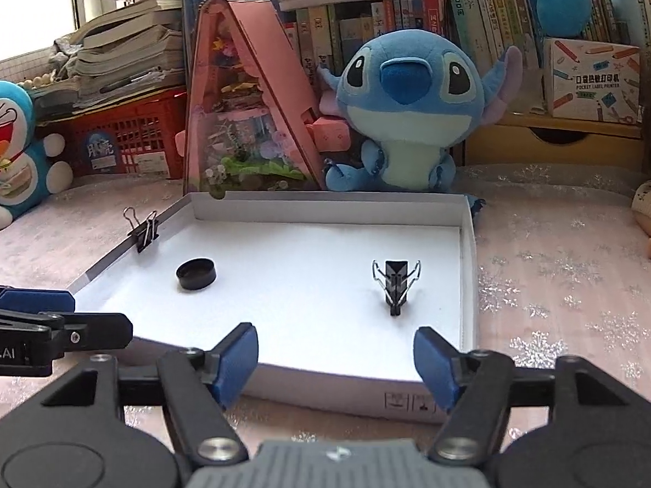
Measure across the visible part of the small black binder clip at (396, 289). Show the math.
Physical size ~ 3.8 cm
Edge pixels: (396, 261), (396, 316)
Apparent size = 316 - 261 = 55 px
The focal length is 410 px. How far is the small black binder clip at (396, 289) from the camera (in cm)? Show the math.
Depth = focal length * physical size / apparent size = 410 * 3.8 / 55 = 28.3 cm
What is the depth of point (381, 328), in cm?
26.9
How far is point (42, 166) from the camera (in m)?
0.56
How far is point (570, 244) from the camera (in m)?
0.34
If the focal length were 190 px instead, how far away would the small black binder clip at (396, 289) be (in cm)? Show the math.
Depth = focal length * physical size / apparent size = 190 * 3.8 / 55 = 13.1 cm
